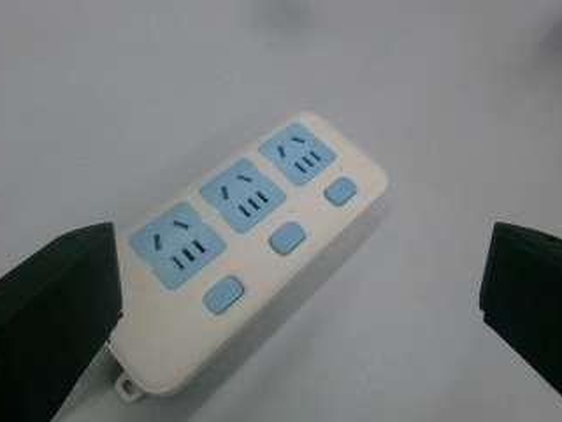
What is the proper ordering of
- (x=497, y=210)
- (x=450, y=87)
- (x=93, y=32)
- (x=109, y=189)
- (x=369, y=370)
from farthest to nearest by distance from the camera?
(x=450, y=87) → (x=93, y=32) → (x=497, y=210) → (x=109, y=189) → (x=369, y=370)

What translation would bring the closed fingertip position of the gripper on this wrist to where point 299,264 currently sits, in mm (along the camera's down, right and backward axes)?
(19, 4, -74)

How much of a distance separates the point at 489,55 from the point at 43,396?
38.8 centimetres

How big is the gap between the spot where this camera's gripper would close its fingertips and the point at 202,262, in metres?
0.08

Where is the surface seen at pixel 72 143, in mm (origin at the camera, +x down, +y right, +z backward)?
(-43, -131, -234)

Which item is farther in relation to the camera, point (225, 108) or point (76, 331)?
point (225, 108)

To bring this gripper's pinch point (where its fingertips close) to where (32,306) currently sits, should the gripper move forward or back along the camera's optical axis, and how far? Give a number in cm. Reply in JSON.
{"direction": "back", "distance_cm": 5.3}

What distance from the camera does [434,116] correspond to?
0.953 ft

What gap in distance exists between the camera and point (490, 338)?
0.21m

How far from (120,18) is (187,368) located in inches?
10.54

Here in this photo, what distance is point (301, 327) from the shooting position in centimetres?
20.2

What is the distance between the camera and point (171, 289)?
0.562 ft

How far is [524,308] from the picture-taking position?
0.08m

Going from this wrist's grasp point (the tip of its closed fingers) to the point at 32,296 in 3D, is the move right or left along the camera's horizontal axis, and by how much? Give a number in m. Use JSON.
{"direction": "left", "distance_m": 0.046}

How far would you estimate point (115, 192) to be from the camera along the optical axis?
0.22 meters

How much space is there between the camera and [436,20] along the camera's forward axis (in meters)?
0.35

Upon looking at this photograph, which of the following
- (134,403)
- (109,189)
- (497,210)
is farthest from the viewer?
(497,210)

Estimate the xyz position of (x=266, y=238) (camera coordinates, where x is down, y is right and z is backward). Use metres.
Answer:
(0.014, -0.008, -0.190)

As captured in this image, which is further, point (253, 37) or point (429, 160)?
point (253, 37)

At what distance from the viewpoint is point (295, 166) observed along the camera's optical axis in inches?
8.42

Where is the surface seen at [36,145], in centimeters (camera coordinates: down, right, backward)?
(-4.1, -15.2, -22.9)

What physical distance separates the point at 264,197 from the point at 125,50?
172 millimetres

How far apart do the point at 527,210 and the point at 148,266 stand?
24.5cm

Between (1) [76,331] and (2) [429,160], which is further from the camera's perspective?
(2) [429,160]

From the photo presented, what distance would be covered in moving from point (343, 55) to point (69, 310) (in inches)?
11.50

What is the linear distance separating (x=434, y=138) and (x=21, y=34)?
1.017ft

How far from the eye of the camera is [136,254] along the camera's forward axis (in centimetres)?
17.7
